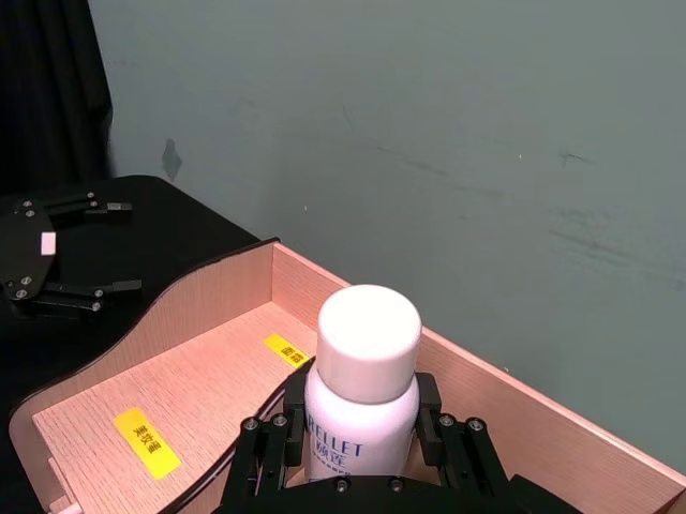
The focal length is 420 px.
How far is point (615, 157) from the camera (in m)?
0.292
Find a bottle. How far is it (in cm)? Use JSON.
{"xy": [360, 386], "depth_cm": 12.9}
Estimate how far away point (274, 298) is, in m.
0.340
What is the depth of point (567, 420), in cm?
20.1
